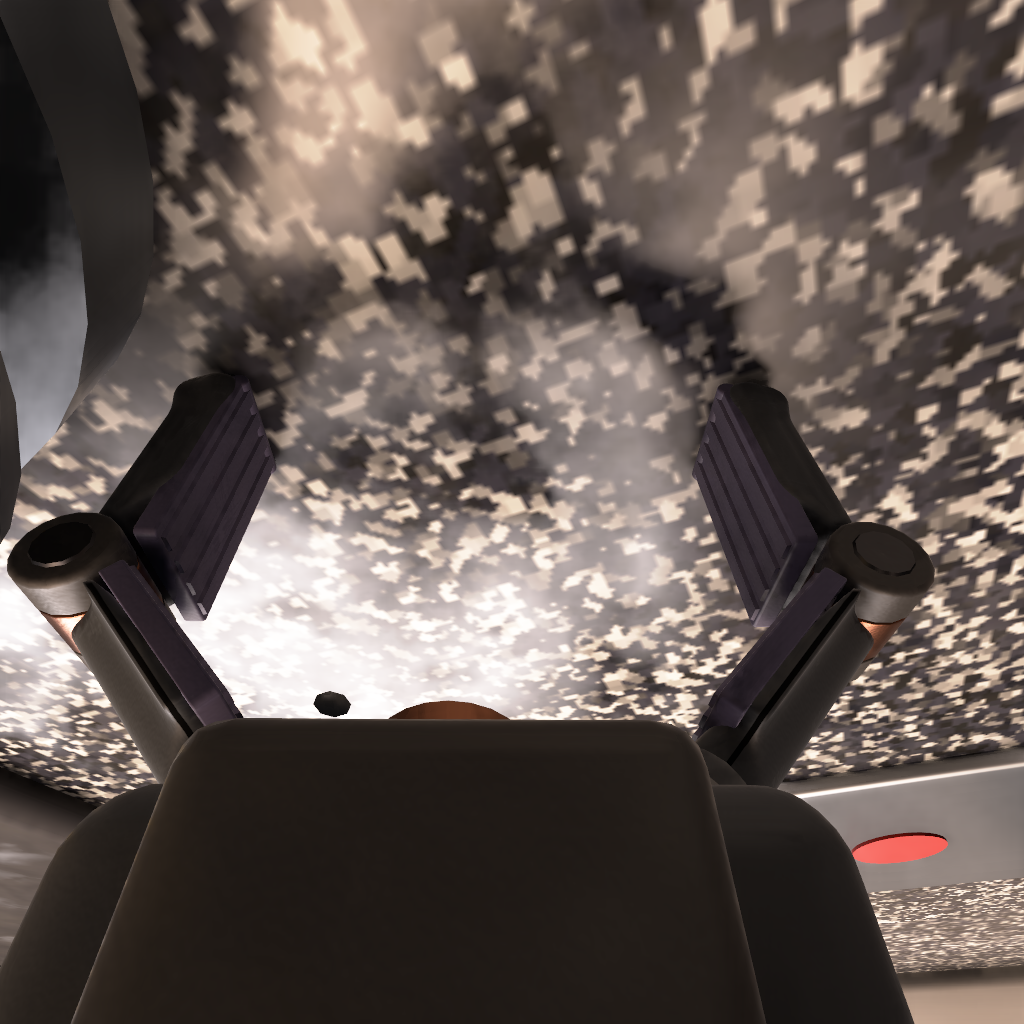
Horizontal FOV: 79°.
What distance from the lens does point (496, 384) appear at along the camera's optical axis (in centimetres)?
12.8

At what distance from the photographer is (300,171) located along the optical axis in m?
0.099

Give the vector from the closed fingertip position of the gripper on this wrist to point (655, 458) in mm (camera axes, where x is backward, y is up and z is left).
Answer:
(-7, -7, -38)

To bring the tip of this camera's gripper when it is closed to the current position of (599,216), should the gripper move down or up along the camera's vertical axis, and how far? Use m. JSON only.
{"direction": "up", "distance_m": 0.031}

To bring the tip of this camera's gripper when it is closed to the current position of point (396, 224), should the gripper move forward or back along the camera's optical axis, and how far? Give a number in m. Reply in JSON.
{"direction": "back", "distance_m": 0.030}

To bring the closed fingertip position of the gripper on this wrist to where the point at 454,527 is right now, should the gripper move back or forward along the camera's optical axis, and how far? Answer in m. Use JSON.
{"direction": "forward", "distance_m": 0.023}

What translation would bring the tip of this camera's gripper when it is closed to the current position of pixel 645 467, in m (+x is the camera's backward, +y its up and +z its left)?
(-0.009, -0.009, -0.037)

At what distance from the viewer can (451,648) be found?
0.198 meters

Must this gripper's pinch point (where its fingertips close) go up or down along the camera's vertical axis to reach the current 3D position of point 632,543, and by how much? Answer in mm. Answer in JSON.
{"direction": "down", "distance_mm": 27}

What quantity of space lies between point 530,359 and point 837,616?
0.072m

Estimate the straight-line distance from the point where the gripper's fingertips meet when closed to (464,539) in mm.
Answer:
38

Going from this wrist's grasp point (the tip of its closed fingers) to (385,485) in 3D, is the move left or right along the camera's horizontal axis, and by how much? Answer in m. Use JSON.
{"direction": "left", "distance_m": 0.024}

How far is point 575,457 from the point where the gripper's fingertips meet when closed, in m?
0.022

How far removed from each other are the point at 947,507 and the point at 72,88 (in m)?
0.187

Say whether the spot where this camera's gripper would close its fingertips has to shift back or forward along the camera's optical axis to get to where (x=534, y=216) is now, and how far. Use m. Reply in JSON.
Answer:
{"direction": "back", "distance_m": 0.031}

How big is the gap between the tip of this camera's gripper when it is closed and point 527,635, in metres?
0.082

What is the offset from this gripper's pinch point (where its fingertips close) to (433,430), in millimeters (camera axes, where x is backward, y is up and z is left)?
(-1, -1, 12)

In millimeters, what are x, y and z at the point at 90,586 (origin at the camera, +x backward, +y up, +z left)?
(-87, -10, 59)

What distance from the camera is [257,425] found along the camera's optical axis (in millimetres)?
130

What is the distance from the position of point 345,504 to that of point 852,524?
109mm
